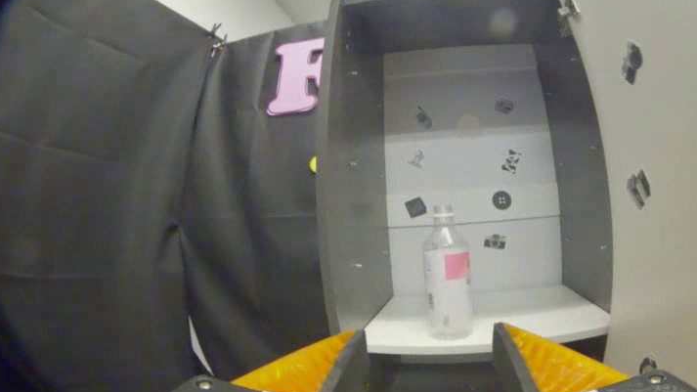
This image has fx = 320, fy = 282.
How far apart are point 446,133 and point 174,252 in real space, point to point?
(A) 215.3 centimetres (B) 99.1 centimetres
B
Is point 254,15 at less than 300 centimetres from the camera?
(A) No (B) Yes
B
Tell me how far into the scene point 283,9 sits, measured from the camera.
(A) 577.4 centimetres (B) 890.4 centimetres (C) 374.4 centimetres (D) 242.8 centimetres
D
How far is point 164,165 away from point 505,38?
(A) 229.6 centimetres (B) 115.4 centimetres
B
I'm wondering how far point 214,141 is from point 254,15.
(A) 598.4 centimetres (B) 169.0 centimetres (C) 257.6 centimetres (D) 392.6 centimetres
B
